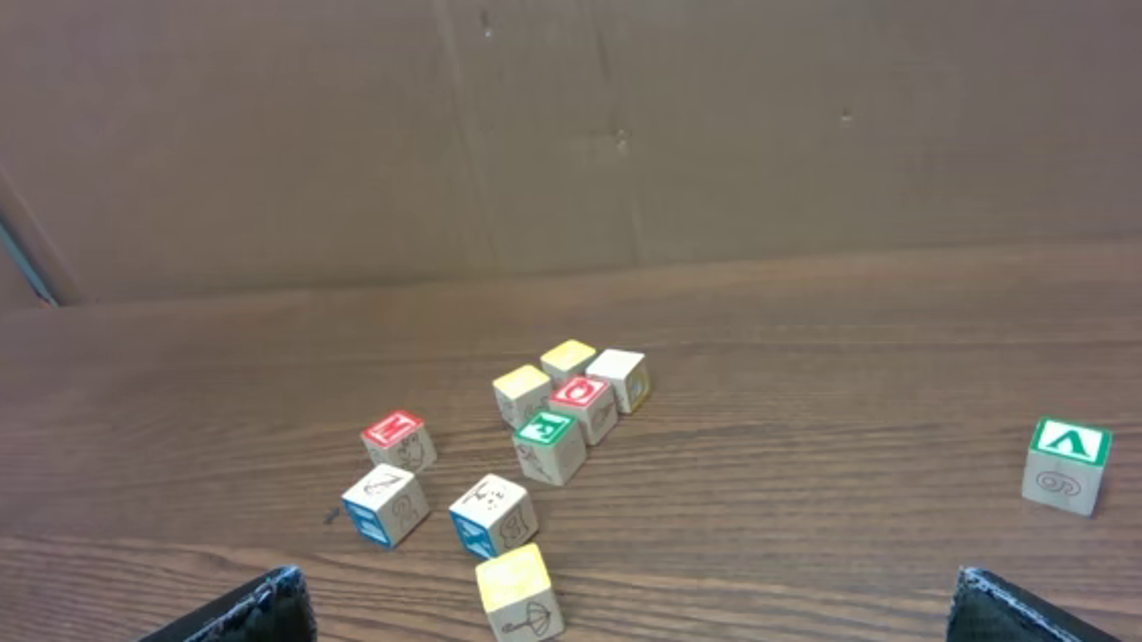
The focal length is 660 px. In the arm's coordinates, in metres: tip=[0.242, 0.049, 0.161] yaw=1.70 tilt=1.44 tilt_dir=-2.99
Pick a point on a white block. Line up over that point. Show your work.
White block: at (385, 504)
Where the gripper would land: below the picture
Gap right in the picture ≈ -0.156 m
Gap up in the picture ≈ 0.196 m
Picture right, in the arm's axes = (cos(yaw), sin(yaw)) = (cos(1.70), sin(1.70)) = (-0.129, 0.992)
Picture up, in the arm's axes = (-sin(yaw), cos(yaw)) = (-0.992, -0.129)
Move = gap right × picture right + gap up × picture up = -0.156 × (-0.129, 0.992) + 0.196 × (-0.992, -0.129) = (-0.174, -0.180) m
Target = tip + move = (0.242, 0.049) + (-0.174, -0.180) = (0.068, -0.131) m
Distance to move = √((-0.174)² + (-0.180)²) = 0.250 m
Already lined up (within 0.02 m)? 0.250 ≥ 0.02, so no
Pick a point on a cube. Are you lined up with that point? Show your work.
Cube: at (517, 592)
Where the gripper would land: below the picture
Gap right in the picture ≈ -0.071 m
Gap up in the picture ≈ 0.126 m
Picture right, in the arm's axes = (cos(yaw), sin(yaw)) = (cos(1.70), sin(1.70)) = (-0.129, 0.992)
Picture up, in the arm's axes = (-sin(yaw), cos(yaw)) = (-0.992, -0.129)
Move = gap right × picture right + gap up × picture up = -0.071 × (-0.129, 0.992) + 0.126 × (-0.992, -0.129) = (-0.116, -0.087) m
Target = tip + move = (0.242, 0.049) + (-0.116, -0.087) = (0.126, -0.038) m
Distance to move = √((-0.116)² + (-0.087)²) = 0.145 m
Lined up (within 0.02 m)? 0.145 ≥ 0.02, so no
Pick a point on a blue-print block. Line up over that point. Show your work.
Blue-print block: at (476, 539)
Where the gripper would land: below the picture
Gap right in the picture ≈ -0.104 m
Gap up in the picture ≈ 0.176 m
Picture right, in the arm's axes = (cos(yaw), sin(yaw)) = (cos(1.70), sin(1.70)) = (-0.129, 0.992)
Picture up, in the arm's axes = (-sin(yaw), cos(yaw)) = (-0.992, -0.129)
Move = gap right × picture right + gap up × picture up = -0.104 × (-0.129, 0.992) + 0.176 × (-0.992, -0.129) = (-0.161, -0.126) m
Target = tip + move = (0.242, 0.049) + (-0.161, -0.126) = (0.081, -0.077) m
Distance to move = √((-0.161)² + (-0.126)²) = 0.204 m
Already lined up (within 0.02 m)? 0.204 ≥ 0.02, so no
